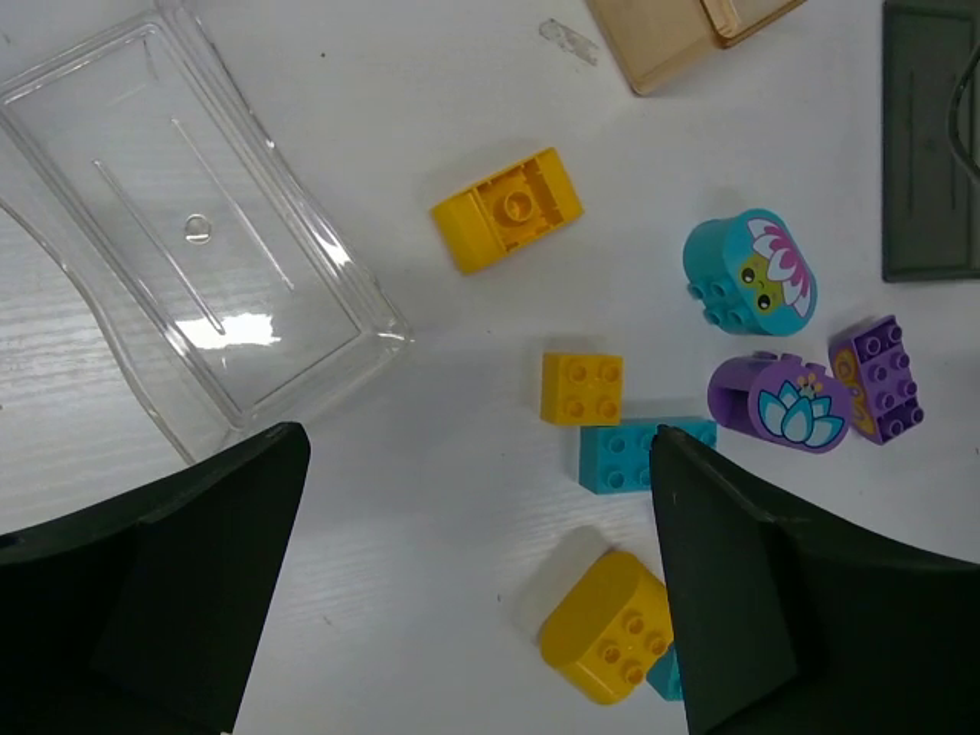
(1) Does a push to the right in the image carry the yellow brick located at column 607, row 634 away from or toward the purple lego located at column 777, row 398?
Solution: toward
(2) After a vertical cut through the gripper's center, which piece, left or right, should I keep to hold on to the purple lego located at column 777, row 398?
Solution: right
(3) Gripper yanks the yellow brick located at column 607, row 634 sideways, camera view: which way does it go, left or right?
Solution: left
